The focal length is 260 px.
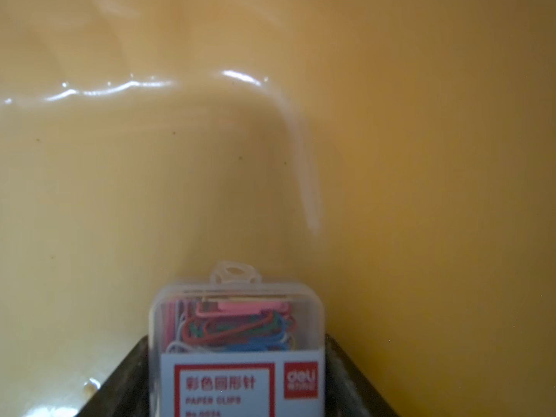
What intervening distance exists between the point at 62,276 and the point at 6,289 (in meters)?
0.020

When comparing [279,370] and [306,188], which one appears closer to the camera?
[279,370]

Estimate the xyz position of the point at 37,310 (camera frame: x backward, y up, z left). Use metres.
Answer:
(-0.082, -0.034, 0.087)

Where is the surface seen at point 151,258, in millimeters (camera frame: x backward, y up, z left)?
(-88, -17, 46)

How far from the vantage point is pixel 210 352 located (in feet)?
0.228

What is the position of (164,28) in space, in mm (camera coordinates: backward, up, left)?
(-66, 46, 31)

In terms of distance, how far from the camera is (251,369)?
2.81 inches

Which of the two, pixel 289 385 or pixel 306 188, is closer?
pixel 289 385

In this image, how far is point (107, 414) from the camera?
57mm

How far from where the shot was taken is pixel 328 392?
3.39 inches

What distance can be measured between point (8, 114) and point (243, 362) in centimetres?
10.6

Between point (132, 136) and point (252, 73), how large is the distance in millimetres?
46

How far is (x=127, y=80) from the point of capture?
0.078 m

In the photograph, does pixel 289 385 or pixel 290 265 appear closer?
pixel 289 385

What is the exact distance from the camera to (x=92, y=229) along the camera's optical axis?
8.3cm

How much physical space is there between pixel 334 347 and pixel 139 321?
68 mm

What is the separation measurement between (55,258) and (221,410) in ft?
0.241

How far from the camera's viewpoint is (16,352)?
0.266ft

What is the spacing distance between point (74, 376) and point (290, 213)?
0.319 ft

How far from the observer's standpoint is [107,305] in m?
0.086

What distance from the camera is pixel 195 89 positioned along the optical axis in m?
0.084
